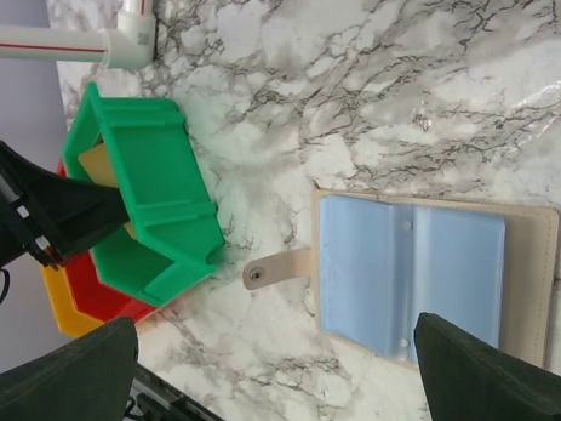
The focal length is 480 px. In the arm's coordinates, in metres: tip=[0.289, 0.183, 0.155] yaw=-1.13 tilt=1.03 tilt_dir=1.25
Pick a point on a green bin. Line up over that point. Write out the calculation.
Green bin: at (171, 210)
Spot straight below the gripper: (477, 263)
Error right in the image ≈ -0.251 m
Error up in the image ≈ 0.005 m
Image right, in the arm's axes = (cos(yaw), sin(yaw)) = (cos(-1.13), sin(-1.13)) = (0.427, -0.904)
Image up, in the arm's axes = (-sin(yaw), cos(yaw)) = (0.904, 0.427)
Move = error right × image right + error up × image up = -0.251 × (0.427, -0.904) + 0.005 × (0.904, 0.427) = (-0.103, 0.229) m
New position = tip + move = (0.289, 0.183) + (-0.103, 0.229) = (0.186, 0.412) m
Distance to move = √((-0.103)² + 0.229²) = 0.251 m
Lined up to begin with (within 0.02 m)? 0.251 ≥ 0.02, so no
